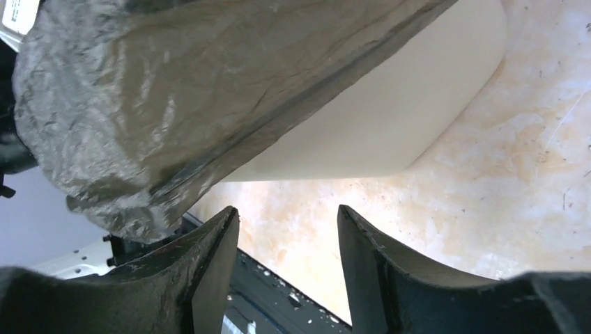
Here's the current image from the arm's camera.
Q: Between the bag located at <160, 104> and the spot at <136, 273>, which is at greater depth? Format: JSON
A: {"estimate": "bag located at <160, 104>"}
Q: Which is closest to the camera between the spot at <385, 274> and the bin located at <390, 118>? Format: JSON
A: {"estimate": "spot at <385, 274>"}
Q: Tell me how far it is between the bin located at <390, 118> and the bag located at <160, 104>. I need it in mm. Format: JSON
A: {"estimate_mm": 149}
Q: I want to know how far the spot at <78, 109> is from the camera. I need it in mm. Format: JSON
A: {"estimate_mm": 88}
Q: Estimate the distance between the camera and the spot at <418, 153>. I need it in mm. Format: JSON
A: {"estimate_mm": 267}
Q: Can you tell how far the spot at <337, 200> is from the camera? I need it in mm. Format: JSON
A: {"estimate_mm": 351}
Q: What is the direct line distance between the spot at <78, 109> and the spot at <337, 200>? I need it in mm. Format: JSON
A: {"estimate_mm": 291}
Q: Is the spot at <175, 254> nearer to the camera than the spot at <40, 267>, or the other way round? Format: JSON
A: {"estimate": "spot at <175, 254>"}
